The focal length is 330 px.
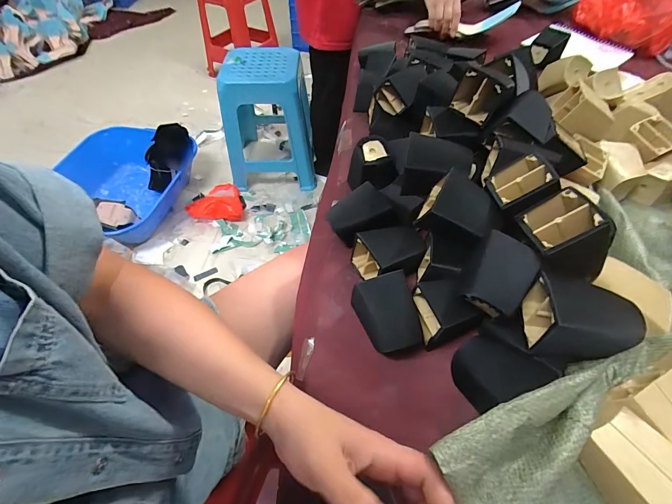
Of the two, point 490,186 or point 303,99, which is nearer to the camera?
point 490,186

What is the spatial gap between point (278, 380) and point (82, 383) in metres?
0.132

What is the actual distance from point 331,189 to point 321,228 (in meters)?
0.065

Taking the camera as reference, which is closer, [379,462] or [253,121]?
[379,462]

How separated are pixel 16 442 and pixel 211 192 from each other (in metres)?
1.369

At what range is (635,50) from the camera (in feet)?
2.463

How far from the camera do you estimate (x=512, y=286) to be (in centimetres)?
30.2

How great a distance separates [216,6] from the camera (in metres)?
1.756

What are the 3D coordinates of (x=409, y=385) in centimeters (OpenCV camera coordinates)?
(7.4, 13.5, 33.7)

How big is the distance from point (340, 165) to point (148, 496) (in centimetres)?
47.1

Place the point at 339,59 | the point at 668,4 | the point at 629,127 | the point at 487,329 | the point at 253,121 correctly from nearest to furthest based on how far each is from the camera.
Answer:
the point at 487,329 < the point at 629,127 < the point at 668,4 < the point at 339,59 < the point at 253,121

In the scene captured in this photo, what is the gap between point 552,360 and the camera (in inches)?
11.79

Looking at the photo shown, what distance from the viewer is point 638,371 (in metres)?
0.326

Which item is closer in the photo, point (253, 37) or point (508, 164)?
point (508, 164)

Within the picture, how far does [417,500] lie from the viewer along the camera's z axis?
0.227 meters

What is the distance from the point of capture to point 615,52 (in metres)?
0.764

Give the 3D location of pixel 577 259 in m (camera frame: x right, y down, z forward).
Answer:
(0.229, 0.007, 0.315)

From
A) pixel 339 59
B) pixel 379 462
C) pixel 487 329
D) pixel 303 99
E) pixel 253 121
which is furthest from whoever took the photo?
pixel 253 121

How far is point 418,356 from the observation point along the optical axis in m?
0.356

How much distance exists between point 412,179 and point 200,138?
5.277 feet

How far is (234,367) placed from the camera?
270 millimetres

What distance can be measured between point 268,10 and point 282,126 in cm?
77.9

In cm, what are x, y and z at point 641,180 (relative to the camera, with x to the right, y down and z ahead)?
(42.6, -10.0, 46.4)
